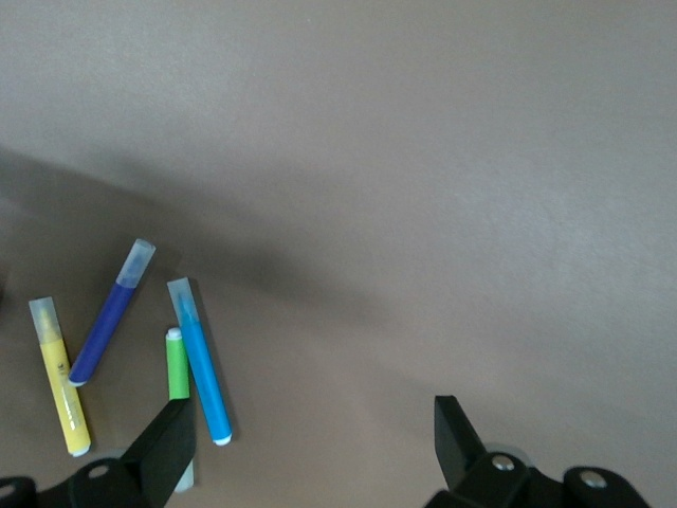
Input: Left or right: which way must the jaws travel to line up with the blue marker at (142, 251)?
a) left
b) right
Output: a) left
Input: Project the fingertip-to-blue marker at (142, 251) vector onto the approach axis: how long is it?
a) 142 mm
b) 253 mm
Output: a) 142 mm
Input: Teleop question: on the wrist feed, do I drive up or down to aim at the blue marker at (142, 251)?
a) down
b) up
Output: b) up
